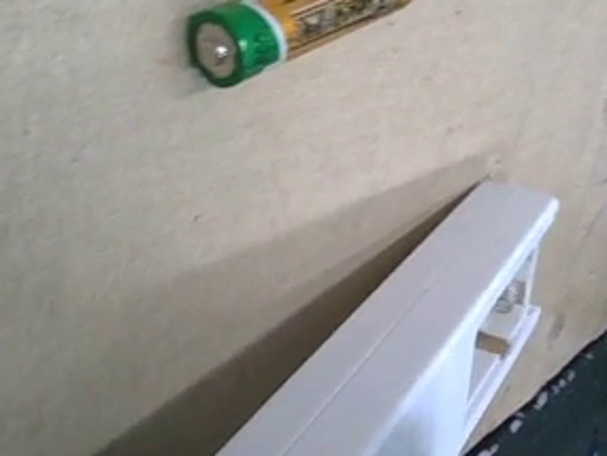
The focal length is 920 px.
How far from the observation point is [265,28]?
0.409ft

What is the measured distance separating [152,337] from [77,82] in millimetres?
42

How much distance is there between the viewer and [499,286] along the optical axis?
0.178 meters

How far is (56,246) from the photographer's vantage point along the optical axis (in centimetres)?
11.9

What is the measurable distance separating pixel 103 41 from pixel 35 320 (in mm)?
36

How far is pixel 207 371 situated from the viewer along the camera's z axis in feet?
0.504

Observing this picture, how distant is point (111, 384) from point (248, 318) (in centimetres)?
3.0

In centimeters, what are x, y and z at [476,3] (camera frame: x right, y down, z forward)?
(3.5, -4.5, 18.9)

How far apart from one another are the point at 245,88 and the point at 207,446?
63 millimetres

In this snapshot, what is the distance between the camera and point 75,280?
0.406 ft

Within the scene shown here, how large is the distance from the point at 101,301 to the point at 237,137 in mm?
33

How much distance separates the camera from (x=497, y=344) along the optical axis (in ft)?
0.666

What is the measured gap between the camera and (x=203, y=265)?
0.471 ft

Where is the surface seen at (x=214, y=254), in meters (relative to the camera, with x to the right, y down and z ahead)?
(-0.014, 0.005, 0.146)

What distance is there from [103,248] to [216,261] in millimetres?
24

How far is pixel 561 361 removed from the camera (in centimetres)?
32.4

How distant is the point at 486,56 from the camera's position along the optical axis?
0.200 meters

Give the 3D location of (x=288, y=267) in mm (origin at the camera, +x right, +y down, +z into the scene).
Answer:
(-2, 7, 163)
